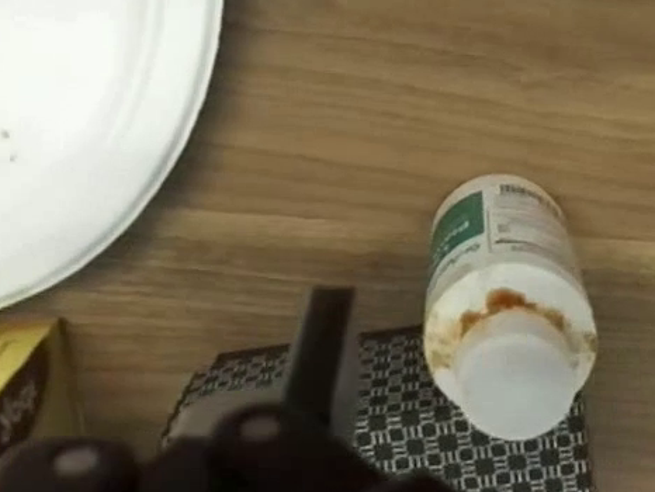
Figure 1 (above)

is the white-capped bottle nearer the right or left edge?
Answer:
Right
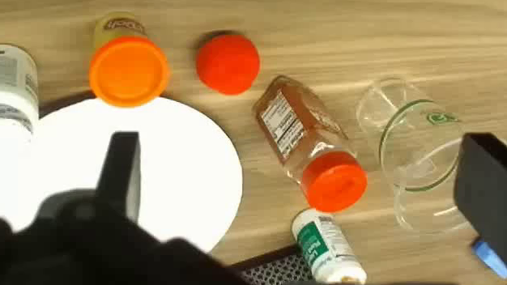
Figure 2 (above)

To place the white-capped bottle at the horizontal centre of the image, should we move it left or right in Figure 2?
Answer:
Right
